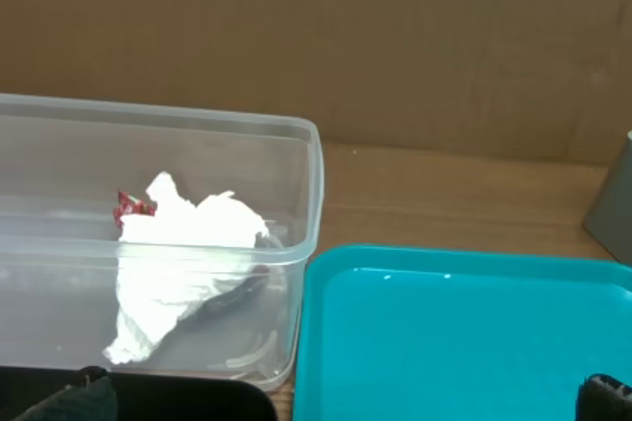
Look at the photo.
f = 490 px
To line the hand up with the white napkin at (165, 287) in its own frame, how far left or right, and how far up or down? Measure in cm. left by 11.0 cm, down by 9.2 cm
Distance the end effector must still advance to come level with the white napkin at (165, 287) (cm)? 17.4 cm
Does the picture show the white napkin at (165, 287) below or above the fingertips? above
